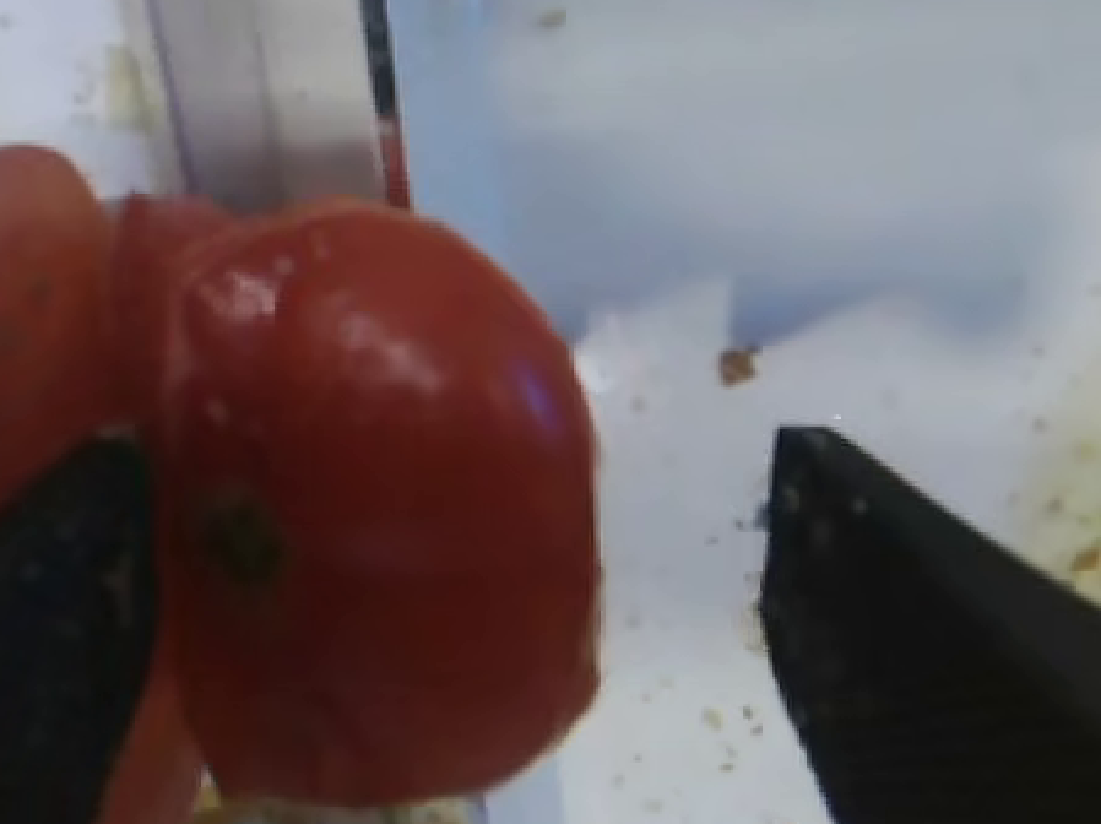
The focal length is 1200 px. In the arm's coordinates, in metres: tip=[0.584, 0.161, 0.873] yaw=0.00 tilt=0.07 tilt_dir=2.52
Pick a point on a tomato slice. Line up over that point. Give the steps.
Tomato slice: pixel (369, 420)
Spot straight below the gripper: (462, 516)
Error right in the picture ≈ -0.009 m
Error up in the picture ≈ 0.014 m
Picture right, in the arm's axes = (cos(yaw), sin(yaw)) = (cos(0.00), sin(0.00)) = (1.000, 0.000)
Picture up, in the arm's axes = (-sin(yaw), cos(yaw)) = (0.000, 1.000)
Move = error right * picture right + error up * picture up = -0.009 * (1.000, 0.000) + 0.014 * (0.000, 1.000) = (-0.009, 0.014) m
Goal = tip + move = (0.584, 0.161) + (-0.009, 0.014) = (0.575, 0.175) m
Length of the move = sqrt((-0.009)^2 + 0.014^2) = 0.017 m
Lined up to begin with (within 0.02 m)? 0.017 < 0.02, so yes
